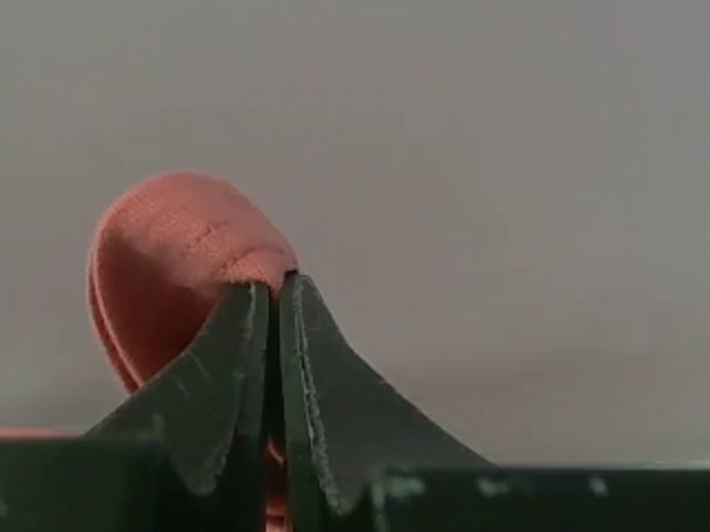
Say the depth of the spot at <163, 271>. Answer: 14.3 centimeters
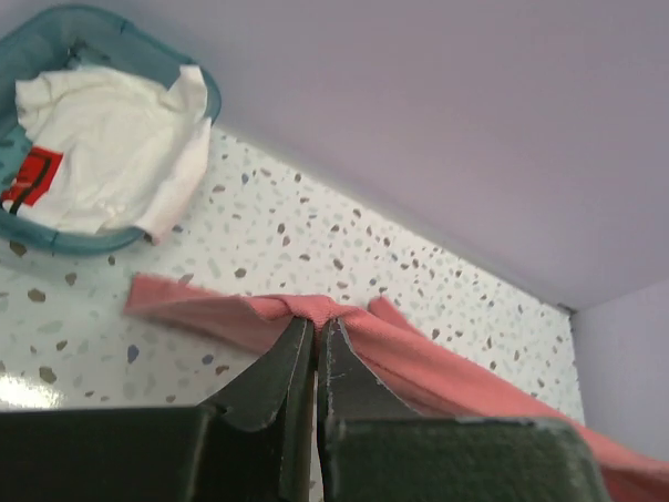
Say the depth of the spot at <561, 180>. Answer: 73.1 centimeters
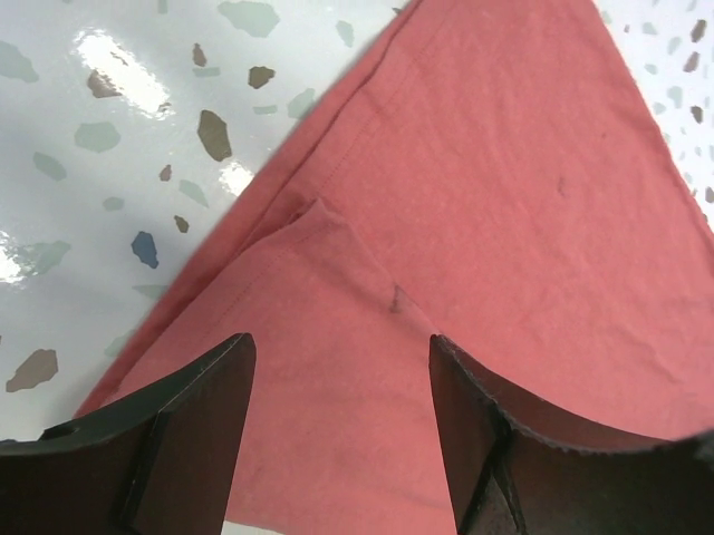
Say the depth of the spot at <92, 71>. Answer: 16.1 centimeters
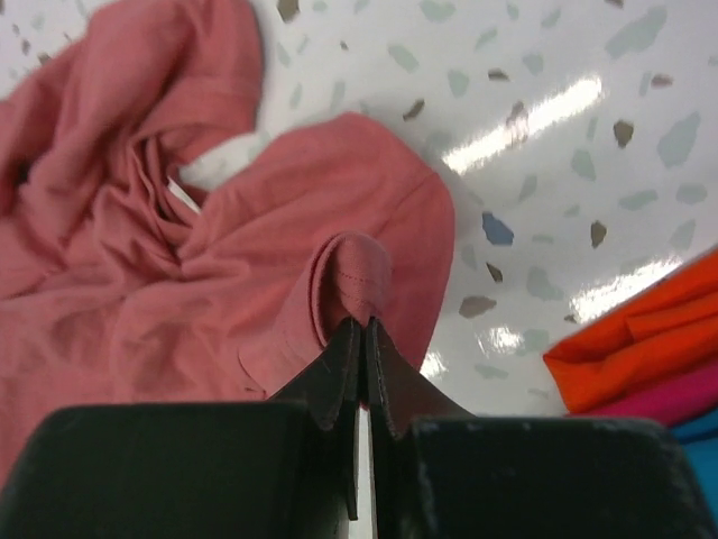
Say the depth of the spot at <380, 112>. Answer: 24.3 centimeters
